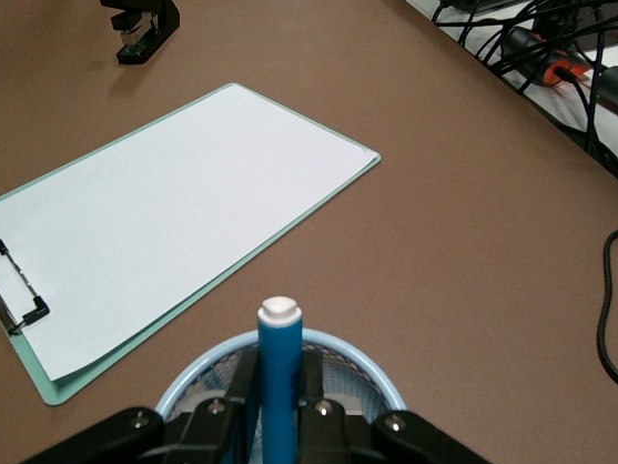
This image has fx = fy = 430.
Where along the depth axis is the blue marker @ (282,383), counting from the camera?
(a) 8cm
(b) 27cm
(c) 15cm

c

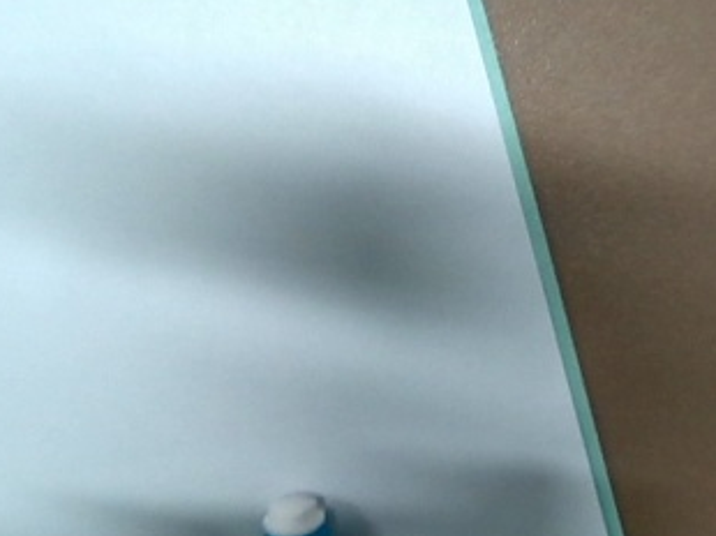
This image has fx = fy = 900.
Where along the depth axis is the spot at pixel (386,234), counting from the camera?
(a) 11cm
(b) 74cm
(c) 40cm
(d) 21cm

d

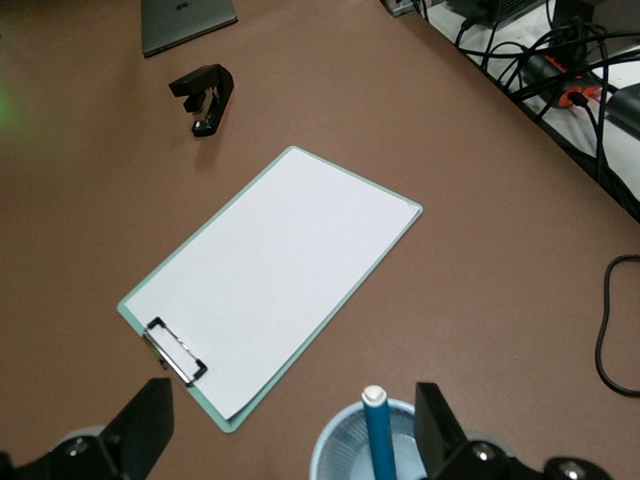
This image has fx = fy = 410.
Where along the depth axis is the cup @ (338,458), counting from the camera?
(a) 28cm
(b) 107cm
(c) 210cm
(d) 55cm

a

